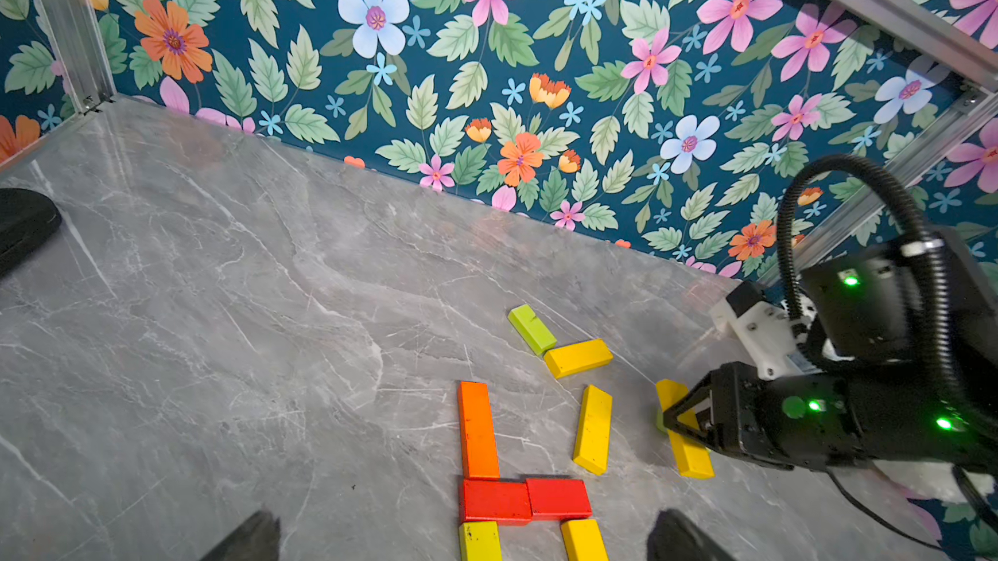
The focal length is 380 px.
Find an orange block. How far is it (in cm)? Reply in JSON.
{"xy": [478, 436], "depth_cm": 35.3}
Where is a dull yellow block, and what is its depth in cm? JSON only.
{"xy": [593, 433], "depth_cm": 40.0}
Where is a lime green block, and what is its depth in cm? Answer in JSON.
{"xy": [528, 324], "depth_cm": 46.9}
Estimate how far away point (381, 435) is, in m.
0.338
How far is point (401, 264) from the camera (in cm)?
48.2
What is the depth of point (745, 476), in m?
0.452
